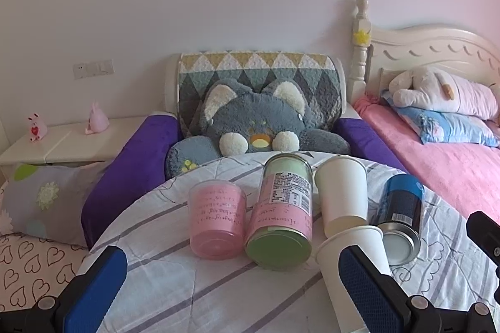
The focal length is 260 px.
Q: If someone denied that the pink cup is nearer the camera than the grey plush cat, would they be right or wrong?
A: wrong
Q: Rebuilding this photo as paper cutout layers, should the pink cup be placed behind the grey plush cat?
A: no
